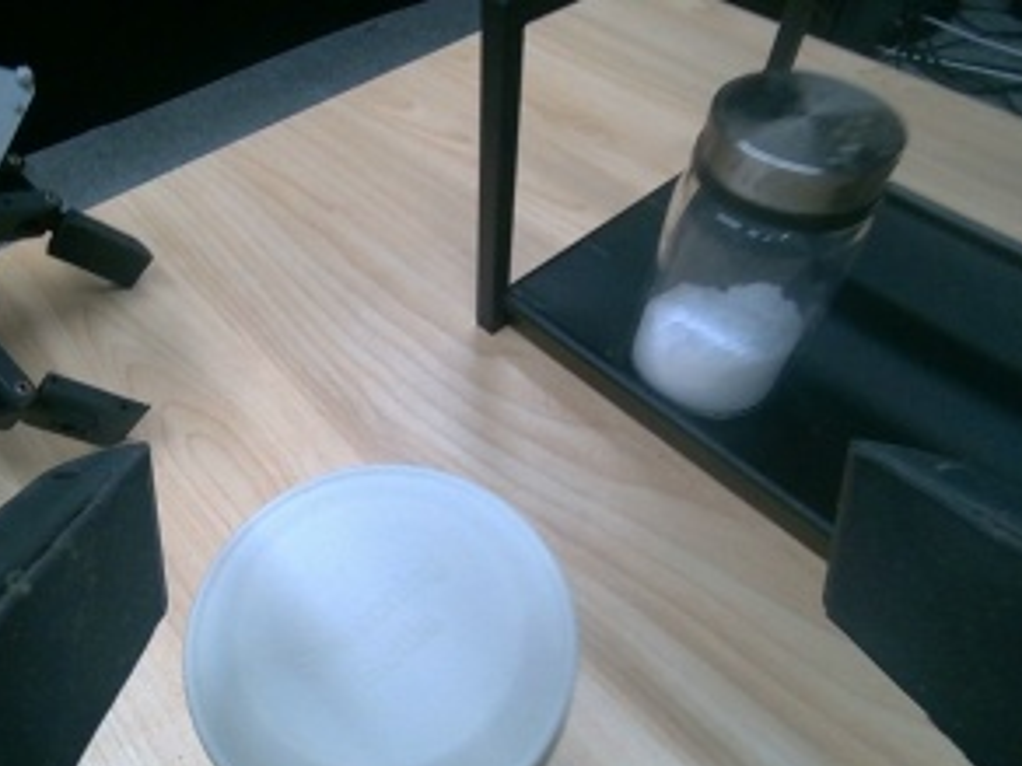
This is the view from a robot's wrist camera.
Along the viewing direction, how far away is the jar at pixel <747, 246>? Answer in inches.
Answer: Around 8.6 in
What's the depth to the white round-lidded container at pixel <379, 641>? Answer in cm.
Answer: Around 10.2 cm
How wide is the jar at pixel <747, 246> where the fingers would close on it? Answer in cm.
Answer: Around 5.6 cm
